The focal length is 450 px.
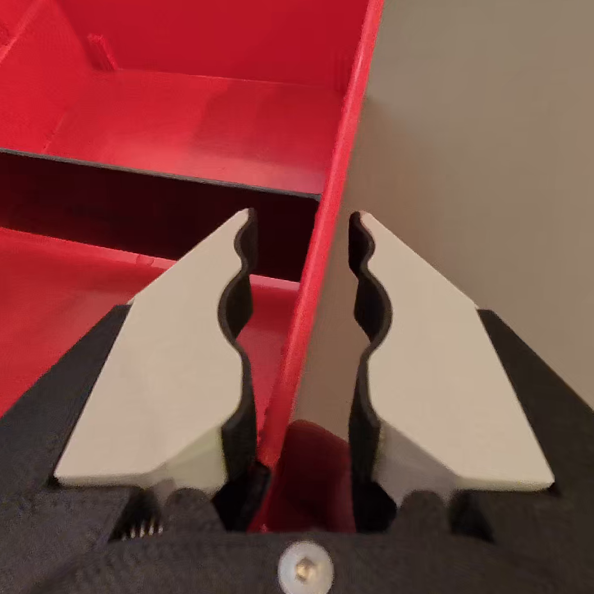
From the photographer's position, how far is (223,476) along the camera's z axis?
0.246ft

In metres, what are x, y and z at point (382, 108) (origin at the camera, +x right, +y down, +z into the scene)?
(0.051, -0.113, 0.258)

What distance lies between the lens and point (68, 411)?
7.3cm

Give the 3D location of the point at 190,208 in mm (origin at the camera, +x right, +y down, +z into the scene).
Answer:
(-40, -34, 167)

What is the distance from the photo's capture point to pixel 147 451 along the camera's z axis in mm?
68

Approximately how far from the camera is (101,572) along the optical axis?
52mm

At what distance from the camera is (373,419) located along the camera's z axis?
0.073m

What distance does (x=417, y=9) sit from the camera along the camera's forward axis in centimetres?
28.5

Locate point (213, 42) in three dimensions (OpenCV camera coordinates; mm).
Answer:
(-49, -150, 254)

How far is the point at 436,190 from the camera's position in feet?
0.763

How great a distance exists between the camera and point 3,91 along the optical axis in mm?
237

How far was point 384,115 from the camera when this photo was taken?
255 mm
